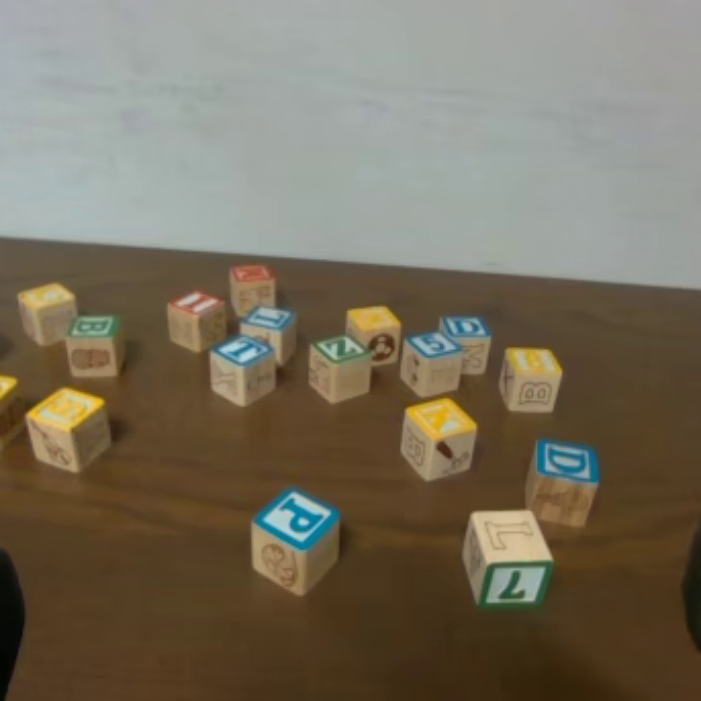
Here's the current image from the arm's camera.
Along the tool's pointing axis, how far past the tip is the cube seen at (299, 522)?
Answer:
roughly 16.6 centimetres
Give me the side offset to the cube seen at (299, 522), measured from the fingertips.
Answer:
2.3 centimetres to the left
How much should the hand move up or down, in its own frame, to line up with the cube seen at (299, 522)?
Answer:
11.4 centimetres down
